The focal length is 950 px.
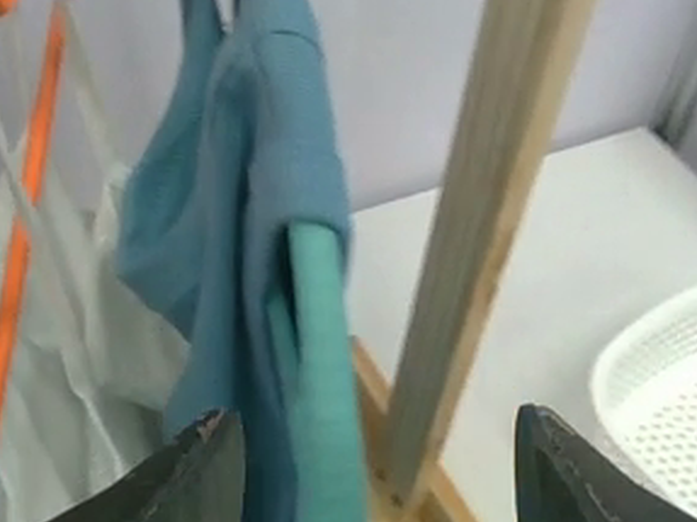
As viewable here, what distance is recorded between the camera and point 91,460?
1.034 ft

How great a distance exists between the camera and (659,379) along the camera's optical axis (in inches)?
30.80

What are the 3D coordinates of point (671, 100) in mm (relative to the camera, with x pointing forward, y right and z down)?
(1047, 356, -176)

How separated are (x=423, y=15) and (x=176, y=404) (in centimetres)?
56.1

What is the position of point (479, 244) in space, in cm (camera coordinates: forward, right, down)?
(47.2, 6.5, -0.8)

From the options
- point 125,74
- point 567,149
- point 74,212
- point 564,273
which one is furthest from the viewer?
point 567,149

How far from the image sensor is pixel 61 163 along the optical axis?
14.24 inches

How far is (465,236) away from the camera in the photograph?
0.48m

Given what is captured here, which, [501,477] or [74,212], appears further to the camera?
[501,477]

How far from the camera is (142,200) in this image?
1.137 ft

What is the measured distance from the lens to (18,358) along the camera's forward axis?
29.3cm

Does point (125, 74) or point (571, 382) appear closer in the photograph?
point (125, 74)

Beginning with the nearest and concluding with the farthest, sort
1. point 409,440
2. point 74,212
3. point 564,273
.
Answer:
point 74,212 → point 409,440 → point 564,273

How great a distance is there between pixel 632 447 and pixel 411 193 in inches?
13.13

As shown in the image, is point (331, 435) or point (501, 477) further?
point (501, 477)

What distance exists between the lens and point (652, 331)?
29.00 inches

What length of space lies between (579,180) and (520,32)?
1.991ft

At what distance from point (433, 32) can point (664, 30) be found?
294mm

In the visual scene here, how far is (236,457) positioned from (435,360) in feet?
1.36

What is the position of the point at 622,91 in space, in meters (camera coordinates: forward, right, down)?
(1.004, 0.290, -0.179)

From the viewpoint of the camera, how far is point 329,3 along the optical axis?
725 mm

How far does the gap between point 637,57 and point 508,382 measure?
397mm

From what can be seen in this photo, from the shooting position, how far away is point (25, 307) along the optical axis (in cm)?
30.2
